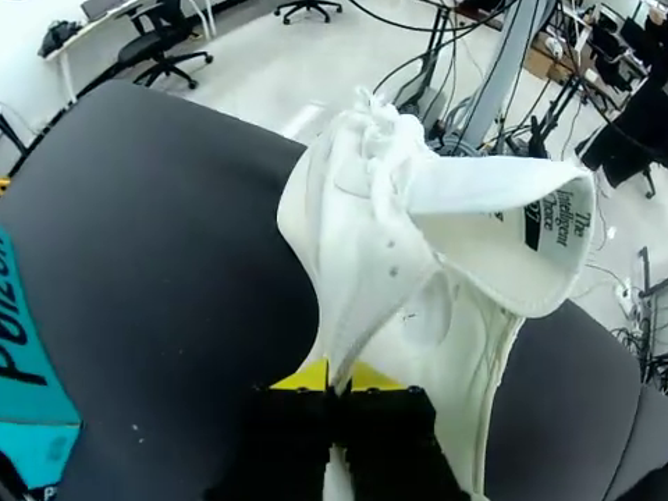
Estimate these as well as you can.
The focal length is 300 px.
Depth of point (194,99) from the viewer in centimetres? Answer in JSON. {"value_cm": 157.9}
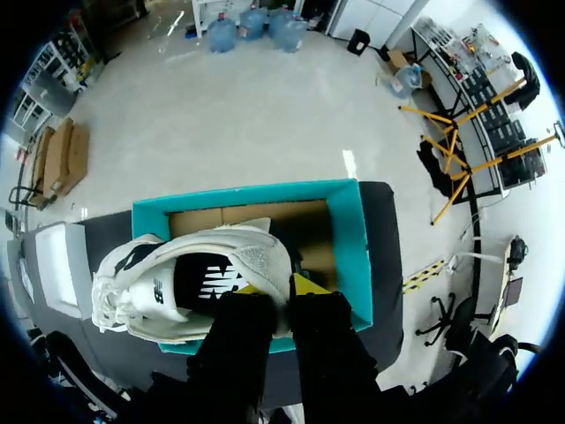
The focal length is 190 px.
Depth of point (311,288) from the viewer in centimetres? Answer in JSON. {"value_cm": 9.8}
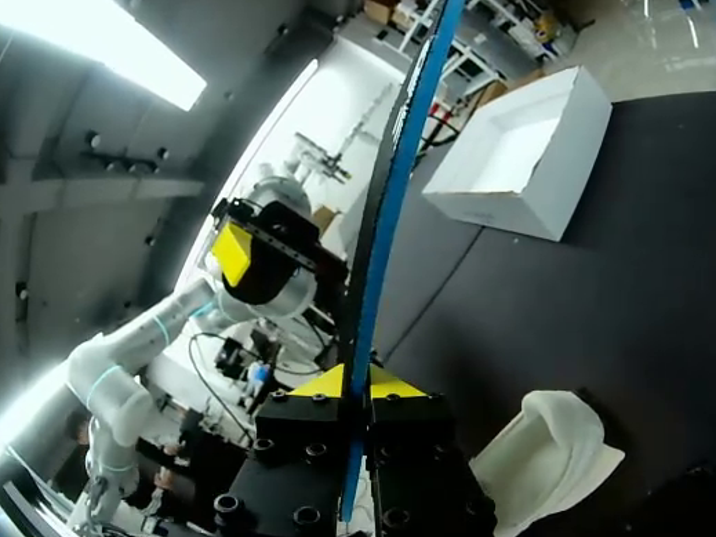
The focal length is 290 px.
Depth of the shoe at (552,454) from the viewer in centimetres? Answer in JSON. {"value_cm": 15.9}
